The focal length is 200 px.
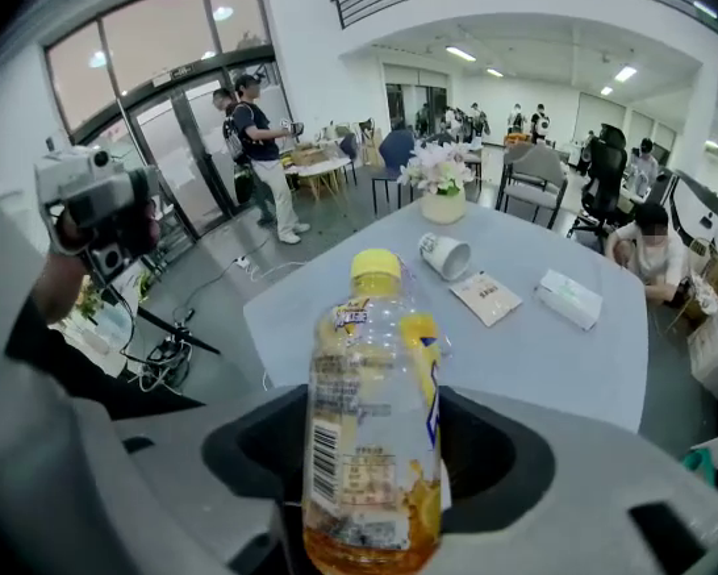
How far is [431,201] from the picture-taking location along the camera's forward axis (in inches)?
19.06

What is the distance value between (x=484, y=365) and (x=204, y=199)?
13.888ft

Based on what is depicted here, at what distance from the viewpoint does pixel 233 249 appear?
246.7cm

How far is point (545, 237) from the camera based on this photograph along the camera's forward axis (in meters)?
0.393

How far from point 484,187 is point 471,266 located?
2.911 m

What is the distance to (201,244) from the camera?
9.628ft

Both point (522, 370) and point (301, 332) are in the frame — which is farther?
point (301, 332)

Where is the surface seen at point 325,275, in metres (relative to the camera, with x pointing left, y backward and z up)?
(0.078, -0.459, 0.028)

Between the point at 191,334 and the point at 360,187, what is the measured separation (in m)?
2.957

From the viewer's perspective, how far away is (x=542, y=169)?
111.9 centimetres

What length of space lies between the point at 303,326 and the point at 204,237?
13.121 feet

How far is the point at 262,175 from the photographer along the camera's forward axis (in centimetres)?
166.5

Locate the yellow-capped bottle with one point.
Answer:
(374,446)

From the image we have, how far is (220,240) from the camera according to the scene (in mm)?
2820

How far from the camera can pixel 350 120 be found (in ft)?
11.058

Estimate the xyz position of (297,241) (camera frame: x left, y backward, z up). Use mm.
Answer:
(692, -2178, 518)

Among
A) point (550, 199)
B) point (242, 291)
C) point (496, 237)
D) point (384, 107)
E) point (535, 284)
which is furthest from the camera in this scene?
point (384, 107)
